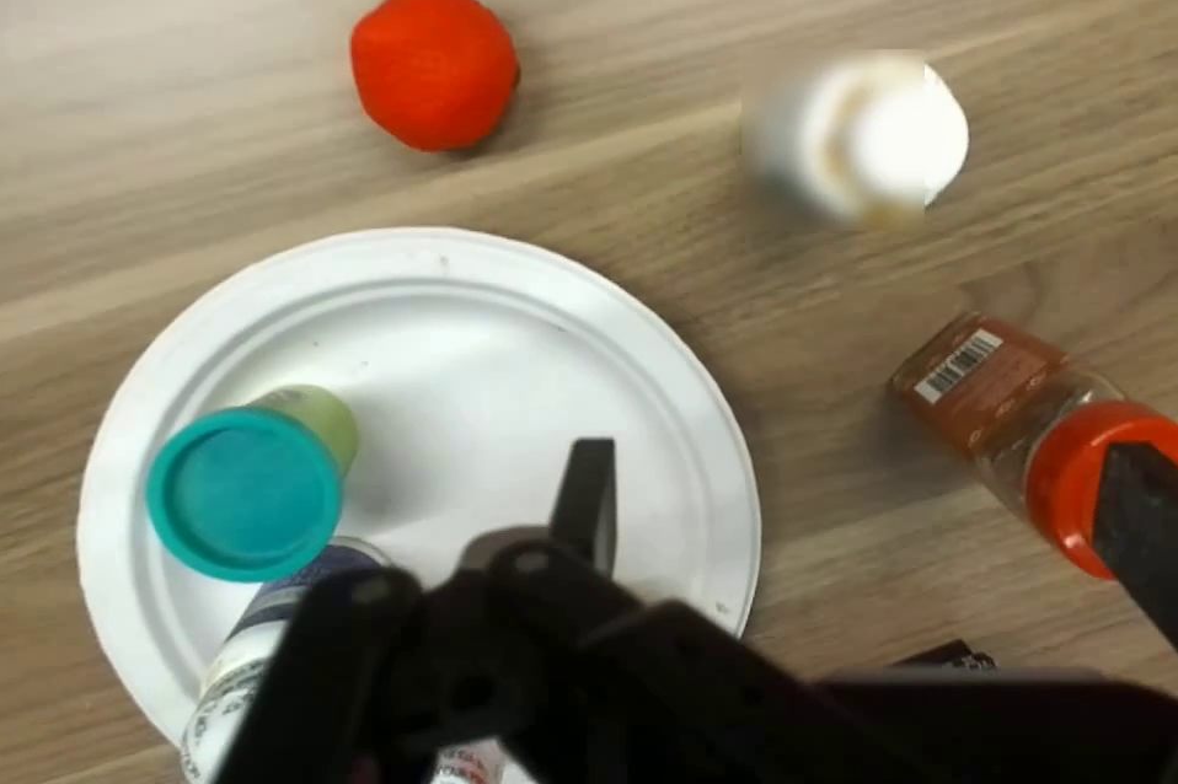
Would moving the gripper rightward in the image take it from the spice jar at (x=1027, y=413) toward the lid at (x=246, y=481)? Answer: no
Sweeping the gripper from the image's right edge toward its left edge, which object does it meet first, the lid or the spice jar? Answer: the spice jar
